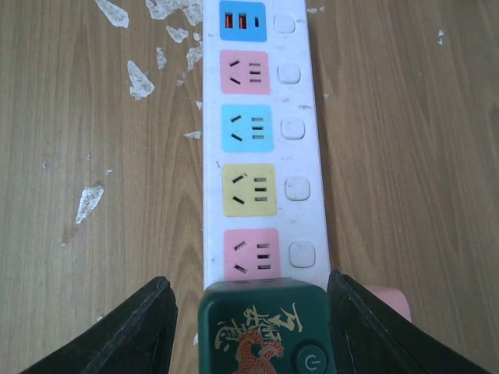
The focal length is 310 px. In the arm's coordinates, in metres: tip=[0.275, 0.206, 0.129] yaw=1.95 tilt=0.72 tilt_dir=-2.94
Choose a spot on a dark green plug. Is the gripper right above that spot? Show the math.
Dark green plug: pixel (263, 331)
Spot straight below the gripper: (241, 286)
Offset right in the picture ≈ 0.009 m
Offset up in the picture ≈ -0.018 m
Picture right, in the arm's axes = (cos(yaw), sin(yaw)) = (cos(1.95), sin(1.95)) = (-0.370, 0.929)
Picture up, in the arm's axes = (-sin(yaw), cos(yaw)) = (-0.929, -0.370)
Move = offset right · picture right + offset up · picture up = 0.009 · (-0.370, 0.929) + (-0.018) · (-0.929, -0.370) = (0.013, 0.015) m
Target = tip + move = (0.275, 0.206) + (0.013, 0.015) = (0.288, 0.221) m
Distance to move = √(0.013² + 0.015²) = 0.01985 m
Lined up (within 0.02 m)? 0.01985 < 0.02, so yes
